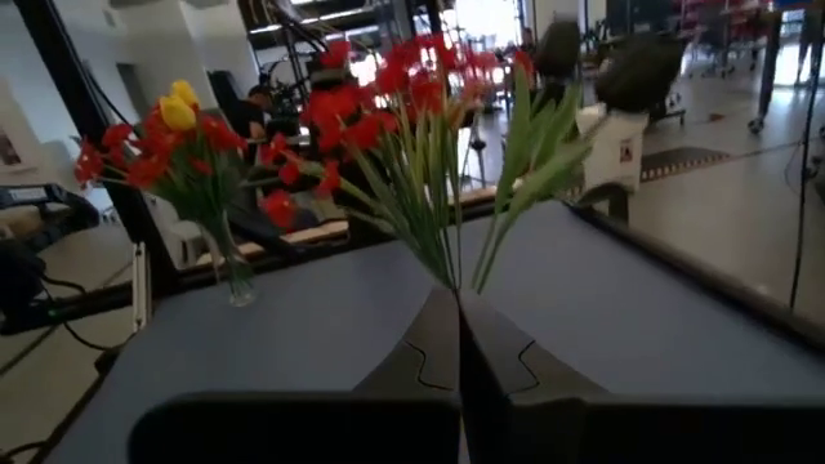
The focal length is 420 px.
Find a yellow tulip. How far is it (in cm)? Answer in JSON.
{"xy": [175, 111], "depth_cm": 49.9}
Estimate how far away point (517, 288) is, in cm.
54.6
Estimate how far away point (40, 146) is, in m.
4.517
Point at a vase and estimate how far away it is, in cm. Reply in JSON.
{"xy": [230, 263], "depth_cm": 64.5}
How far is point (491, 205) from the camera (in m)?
0.812
